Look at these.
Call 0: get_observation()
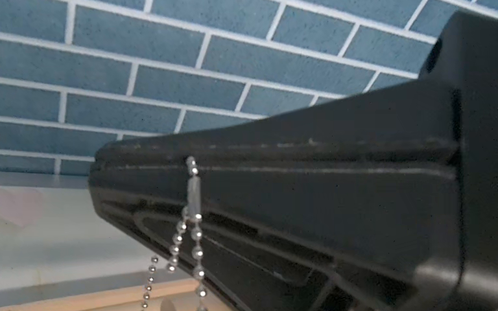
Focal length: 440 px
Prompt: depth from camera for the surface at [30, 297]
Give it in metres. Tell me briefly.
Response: Depth: 0.359 m.

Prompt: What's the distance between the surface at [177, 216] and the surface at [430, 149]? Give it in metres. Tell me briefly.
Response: Around 0.053 m.

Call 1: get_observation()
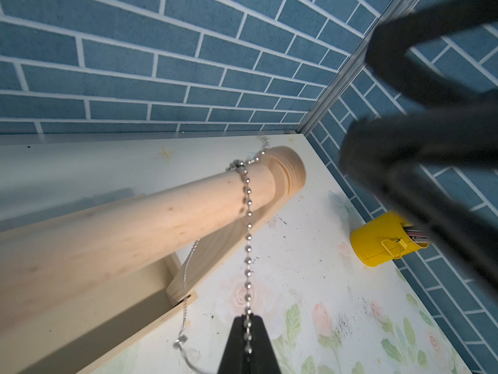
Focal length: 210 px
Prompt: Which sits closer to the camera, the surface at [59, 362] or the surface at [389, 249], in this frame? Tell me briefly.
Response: The closer one is the surface at [59, 362].

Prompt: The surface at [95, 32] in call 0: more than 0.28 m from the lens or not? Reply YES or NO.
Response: YES

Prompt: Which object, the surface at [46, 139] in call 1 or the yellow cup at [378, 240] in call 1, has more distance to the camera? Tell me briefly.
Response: The yellow cup at [378, 240] in call 1 is more distant.

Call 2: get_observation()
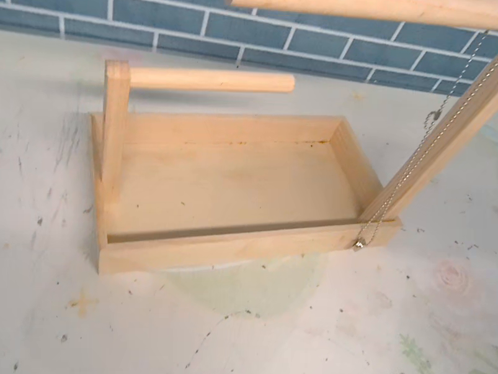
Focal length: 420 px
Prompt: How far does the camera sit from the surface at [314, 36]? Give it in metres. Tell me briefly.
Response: Around 0.609 m.

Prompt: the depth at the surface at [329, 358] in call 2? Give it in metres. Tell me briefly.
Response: Depth: 0.368 m.

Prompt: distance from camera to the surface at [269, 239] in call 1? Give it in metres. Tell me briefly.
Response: 0.390 m or so.

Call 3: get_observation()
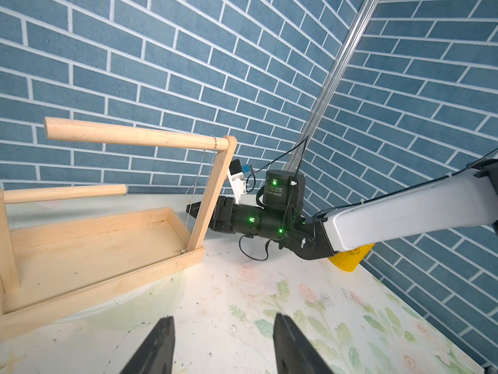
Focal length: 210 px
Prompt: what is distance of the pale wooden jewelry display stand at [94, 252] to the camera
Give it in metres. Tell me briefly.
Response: That's 0.334 m.

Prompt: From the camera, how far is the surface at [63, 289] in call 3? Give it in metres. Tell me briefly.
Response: Maybe 0.265 m.

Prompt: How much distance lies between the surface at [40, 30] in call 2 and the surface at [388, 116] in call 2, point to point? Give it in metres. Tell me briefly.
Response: Estimated: 0.482 m.

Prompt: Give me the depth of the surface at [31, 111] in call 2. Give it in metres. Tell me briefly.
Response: Close to 0.423 m.

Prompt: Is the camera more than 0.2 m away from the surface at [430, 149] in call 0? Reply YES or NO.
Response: NO

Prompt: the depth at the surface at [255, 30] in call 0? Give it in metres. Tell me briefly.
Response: About 0.454 m from the camera.

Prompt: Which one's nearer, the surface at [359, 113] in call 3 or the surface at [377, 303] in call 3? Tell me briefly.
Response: The surface at [377, 303] in call 3 sits closer.

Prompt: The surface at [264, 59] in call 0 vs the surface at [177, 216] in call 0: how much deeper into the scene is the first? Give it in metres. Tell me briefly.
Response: It's 0.385 m farther away.

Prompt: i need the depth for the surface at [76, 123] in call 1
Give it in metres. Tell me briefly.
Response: 0.330 m.

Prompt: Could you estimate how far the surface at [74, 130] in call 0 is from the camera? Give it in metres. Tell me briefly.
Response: Somewhere near 0.444 m.

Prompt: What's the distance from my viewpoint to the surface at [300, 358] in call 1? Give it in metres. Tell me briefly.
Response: The camera is 0.295 m from the surface at [300, 358] in call 1.

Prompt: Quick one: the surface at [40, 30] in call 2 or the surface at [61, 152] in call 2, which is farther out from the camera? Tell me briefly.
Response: The surface at [40, 30] in call 2 is further.

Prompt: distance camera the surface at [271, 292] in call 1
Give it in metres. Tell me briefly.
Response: 0.332 m.

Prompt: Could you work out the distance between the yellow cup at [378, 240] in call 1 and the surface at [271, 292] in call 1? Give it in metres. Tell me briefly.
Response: The distance is about 0.269 m.

